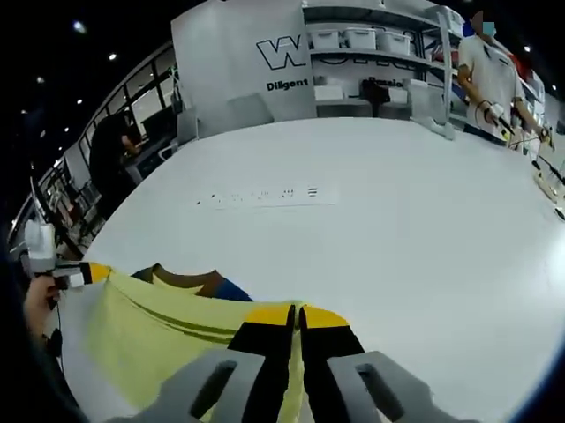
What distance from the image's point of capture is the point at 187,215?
0.321 metres

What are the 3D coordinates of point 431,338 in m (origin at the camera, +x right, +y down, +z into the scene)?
(0.131, 0.112, 0.112)

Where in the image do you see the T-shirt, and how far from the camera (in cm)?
(168,326), 15.3 cm

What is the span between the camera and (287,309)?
9.6 cm

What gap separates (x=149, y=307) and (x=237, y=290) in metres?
0.127

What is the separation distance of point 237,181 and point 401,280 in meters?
0.351

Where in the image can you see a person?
[490, 71]

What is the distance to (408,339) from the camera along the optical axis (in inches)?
4.72

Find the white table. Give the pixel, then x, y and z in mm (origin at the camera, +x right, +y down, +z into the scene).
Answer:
(397, 220), at (147, 0, 231)

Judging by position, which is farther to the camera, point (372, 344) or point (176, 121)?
point (176, 121)

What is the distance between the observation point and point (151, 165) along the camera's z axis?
1606 mm

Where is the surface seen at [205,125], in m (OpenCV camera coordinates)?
(-1.156, -1.266, 2.035)

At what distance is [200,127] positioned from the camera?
2.039 meters

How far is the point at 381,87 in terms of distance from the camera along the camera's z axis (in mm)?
1379

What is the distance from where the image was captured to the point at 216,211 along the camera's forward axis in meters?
0.314

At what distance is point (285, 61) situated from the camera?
166.3cm

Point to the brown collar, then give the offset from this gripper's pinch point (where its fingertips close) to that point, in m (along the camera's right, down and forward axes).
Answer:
(181, 280), offset (-0.158, 0.024, 0.078)

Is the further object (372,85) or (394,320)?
(372,85)

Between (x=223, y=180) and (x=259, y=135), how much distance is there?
0.336 m

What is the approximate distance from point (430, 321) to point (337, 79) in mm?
2118

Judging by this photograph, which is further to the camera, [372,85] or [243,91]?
[243,91]
